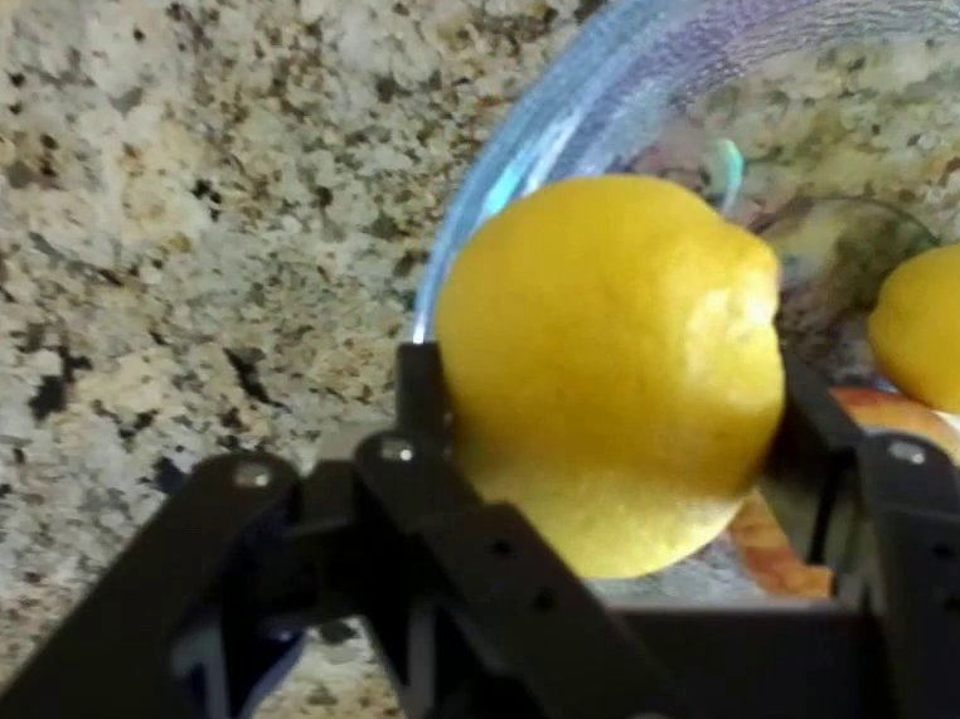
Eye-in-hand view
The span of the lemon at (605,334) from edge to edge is 2.1 inches.
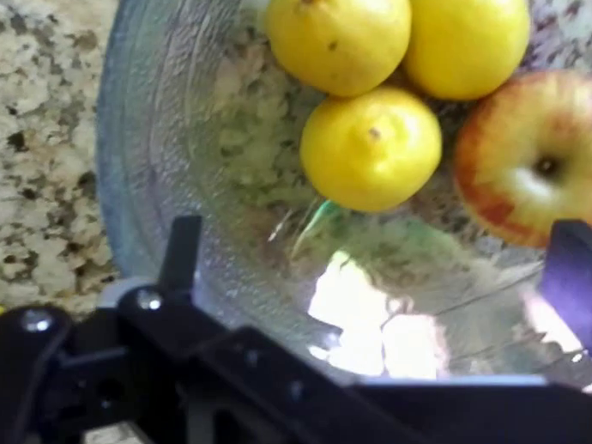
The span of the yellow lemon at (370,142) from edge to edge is 2.5 inches.
